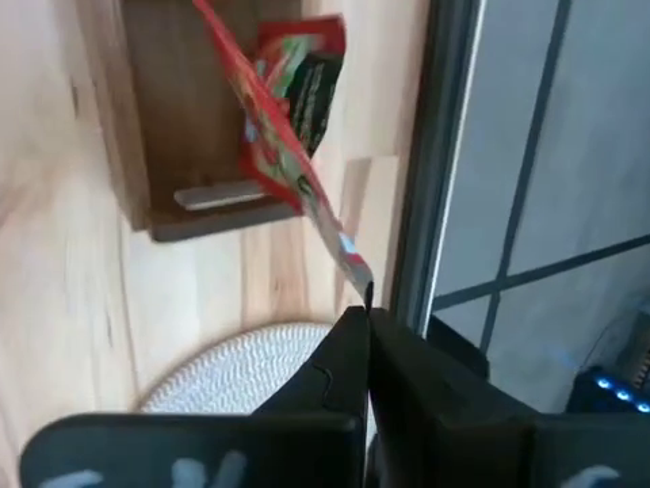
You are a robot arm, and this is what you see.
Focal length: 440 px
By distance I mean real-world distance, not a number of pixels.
As the crow flies, the point at (473, 353) to the point at (427, 197) is 7 inches.
The camera sees the point at (473, 353) at a depth of 15 inches.
Relative to the camera, the point at (542, 86) sits at a depth of 62 inches.
